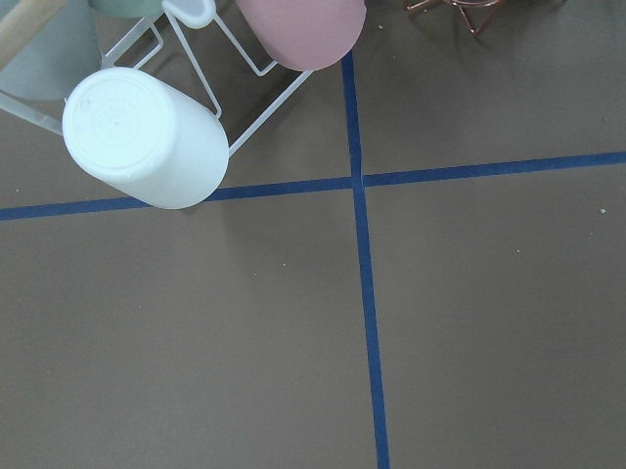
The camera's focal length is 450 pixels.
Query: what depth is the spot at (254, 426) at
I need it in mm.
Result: About 377 mm
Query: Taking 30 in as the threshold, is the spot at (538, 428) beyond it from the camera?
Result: No
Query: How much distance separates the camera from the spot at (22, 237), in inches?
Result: About 15.2 in
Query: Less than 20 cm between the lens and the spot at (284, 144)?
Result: No
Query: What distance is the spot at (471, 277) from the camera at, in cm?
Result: About 37.2 cm
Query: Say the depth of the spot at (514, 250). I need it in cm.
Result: About 37.1 cm
